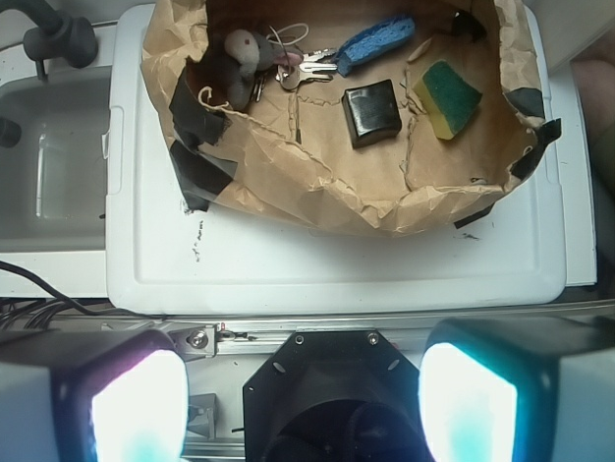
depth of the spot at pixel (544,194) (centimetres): 28.8
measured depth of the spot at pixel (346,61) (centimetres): 27.5
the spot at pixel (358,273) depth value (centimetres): 27.8
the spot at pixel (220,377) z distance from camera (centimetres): 27.3
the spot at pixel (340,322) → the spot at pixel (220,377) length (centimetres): 11.5
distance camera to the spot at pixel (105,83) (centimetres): 31.7
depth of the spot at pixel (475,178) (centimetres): 28.1
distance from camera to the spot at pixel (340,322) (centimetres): 27.7
